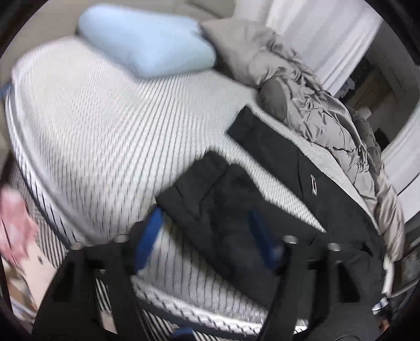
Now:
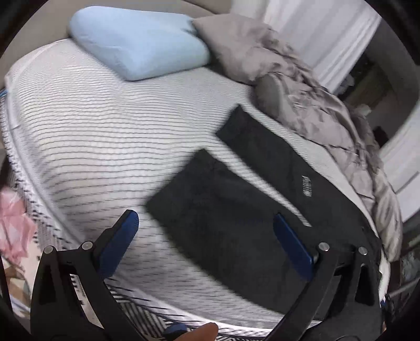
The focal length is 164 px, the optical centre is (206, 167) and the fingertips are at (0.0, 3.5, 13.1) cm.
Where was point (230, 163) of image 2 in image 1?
[242, 160]
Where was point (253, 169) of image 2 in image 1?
[264, 167]
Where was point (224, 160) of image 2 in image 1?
[235, 157]
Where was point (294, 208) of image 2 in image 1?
[303, 206]
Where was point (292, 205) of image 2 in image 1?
[302, 203]
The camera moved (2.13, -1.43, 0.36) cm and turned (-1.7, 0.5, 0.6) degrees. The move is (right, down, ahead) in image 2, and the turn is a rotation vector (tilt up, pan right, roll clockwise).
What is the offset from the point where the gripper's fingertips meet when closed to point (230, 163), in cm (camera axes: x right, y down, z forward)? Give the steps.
Match in image 1: (242, 160)
Lens distortion: too large to triangulate
Estimated depth ≈ 30.3 cm
Right of the camera = (x - centre x) · depth / focal length = (230 - 206) · 30.3 / 164 = 4.4 cm
Down from the camera = (y - centre y) · depth / focal length = (163 - 167) · 30.3 / 164 = -0.7 cm
Offset = (right, down, depth) - fingertips = (4.4, -0.7, 30.3) - (0.0, 3.5, 13.1) = (4.4, -4.2, 17.2) cm
Between the fingers? no
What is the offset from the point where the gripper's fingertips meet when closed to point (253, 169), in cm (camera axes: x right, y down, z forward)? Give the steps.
Match in image 1: (264, 167)
Lens distortion: small
With the camera's turn undone = (264, 167) rotated by (1.7, -0.5, -0.6) degrees = (262, 162)
Shift in x = 262 - 253 = 9 px, too small to triangulate
Estimated depth ≈ 31.3 cm
Right of the camera ≈ 9.1 cm
Down from the camera ≈ 0.5 cm
Offset = (right, down, depth) - fingertips = (9.1, 0.5, 31.3) - (0.0, 3.5, 13.1) = (9.1, -3.0, 18.2) cm
Between the fingers? no
